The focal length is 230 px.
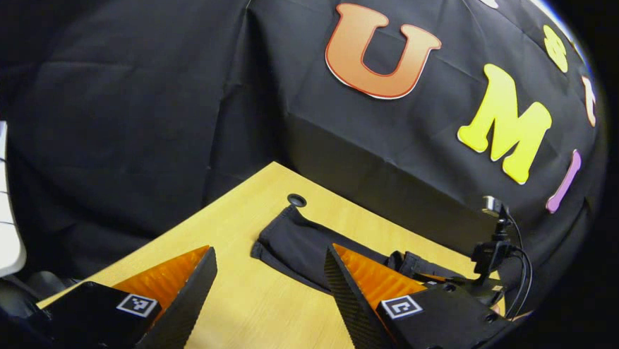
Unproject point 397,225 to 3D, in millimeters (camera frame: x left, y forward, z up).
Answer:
(-289, 686, -190)

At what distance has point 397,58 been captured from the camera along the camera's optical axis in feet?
1.665

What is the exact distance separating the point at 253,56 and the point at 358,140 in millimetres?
421

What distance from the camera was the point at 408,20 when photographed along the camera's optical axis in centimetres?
45.1

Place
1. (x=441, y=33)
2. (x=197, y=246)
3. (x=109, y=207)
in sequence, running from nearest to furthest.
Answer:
(x=197, y=246), (x=441, y=33), (x=109, y=207)

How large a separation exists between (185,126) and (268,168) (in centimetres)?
30.2

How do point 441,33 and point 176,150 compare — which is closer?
point 441,33

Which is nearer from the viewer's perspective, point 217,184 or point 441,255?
point 441,255

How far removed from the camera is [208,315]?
252mm

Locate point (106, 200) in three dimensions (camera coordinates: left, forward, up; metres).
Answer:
(0.706, 0.556, -0.122)

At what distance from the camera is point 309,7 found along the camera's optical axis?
0.488 m

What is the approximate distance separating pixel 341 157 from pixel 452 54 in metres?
0.488

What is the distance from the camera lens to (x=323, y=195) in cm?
68.0

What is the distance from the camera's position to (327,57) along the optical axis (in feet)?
1.803

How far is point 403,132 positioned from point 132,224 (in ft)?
3.277

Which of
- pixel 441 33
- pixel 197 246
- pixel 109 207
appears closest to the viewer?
pixel 197 246

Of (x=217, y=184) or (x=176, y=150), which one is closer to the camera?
(x=176, y=150)

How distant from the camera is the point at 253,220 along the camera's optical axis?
18.96 inches

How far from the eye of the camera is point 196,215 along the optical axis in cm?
41.8

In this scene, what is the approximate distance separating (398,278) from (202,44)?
70.1 cm

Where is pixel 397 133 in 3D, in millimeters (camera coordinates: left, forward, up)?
(-243, 579, 124)

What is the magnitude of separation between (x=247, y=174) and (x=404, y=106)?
1.859ft

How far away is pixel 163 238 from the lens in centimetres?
33.3
